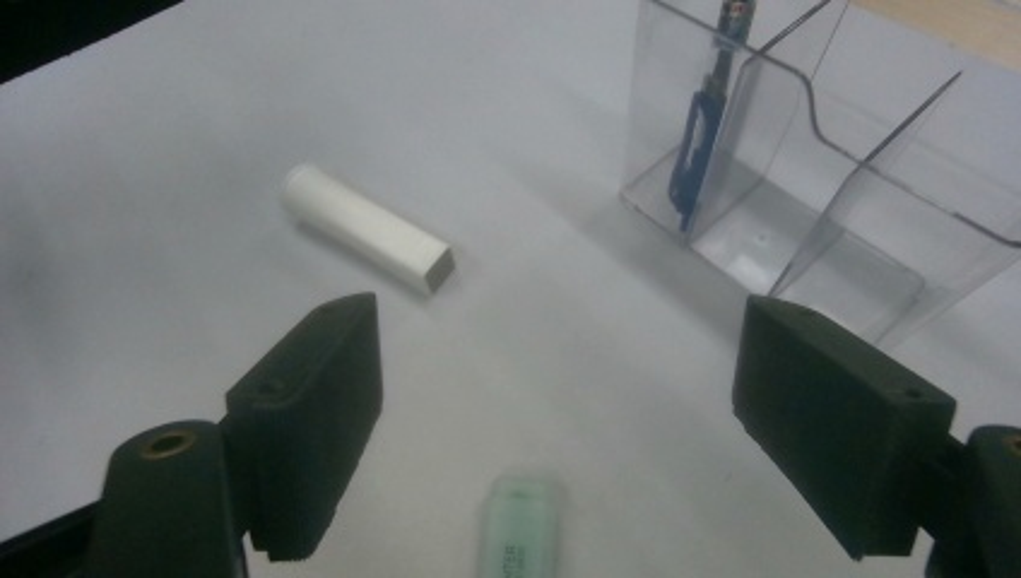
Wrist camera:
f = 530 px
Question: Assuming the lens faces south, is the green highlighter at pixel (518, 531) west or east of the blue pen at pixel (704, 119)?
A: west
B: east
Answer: B

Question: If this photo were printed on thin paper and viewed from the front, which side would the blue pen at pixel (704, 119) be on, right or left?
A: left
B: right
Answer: B

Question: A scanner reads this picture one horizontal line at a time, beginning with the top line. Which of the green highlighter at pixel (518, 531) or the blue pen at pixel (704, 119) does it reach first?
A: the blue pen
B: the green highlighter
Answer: A

